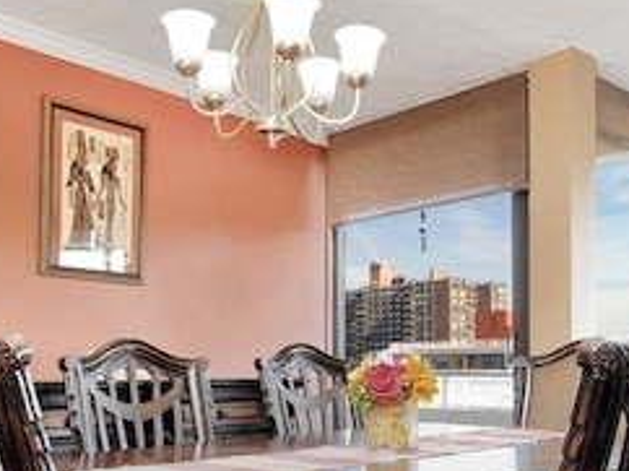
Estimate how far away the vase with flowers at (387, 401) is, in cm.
226.0
